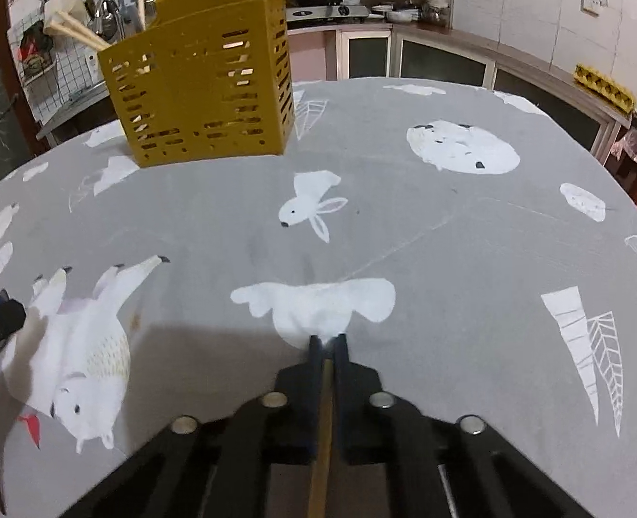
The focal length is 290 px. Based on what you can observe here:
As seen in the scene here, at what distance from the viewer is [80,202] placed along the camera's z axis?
8.48 inches

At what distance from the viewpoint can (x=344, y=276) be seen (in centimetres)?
14.8

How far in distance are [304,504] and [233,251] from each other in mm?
133

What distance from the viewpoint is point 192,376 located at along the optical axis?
0.117m

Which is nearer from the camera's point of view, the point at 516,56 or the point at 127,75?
the point at 127,75

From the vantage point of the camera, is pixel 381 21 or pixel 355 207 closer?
pixel 355 207

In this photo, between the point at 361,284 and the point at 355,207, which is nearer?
the point at 361,284

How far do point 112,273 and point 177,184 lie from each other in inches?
3.56

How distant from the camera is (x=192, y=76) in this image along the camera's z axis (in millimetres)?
176

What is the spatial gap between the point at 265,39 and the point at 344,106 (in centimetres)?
13.4

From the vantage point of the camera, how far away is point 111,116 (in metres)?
0.768

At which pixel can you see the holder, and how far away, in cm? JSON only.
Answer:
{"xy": [200, 96], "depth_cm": 19.0}

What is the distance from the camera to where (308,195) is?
189 millimetres

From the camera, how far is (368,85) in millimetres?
315

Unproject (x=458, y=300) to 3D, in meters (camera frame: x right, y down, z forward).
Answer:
(0.070, 0.020, 0.134)

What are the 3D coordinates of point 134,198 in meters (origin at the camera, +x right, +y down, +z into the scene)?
(-0.154, -0.051, 0.207)

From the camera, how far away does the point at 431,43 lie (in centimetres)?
94.5

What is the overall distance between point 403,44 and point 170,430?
1.531m
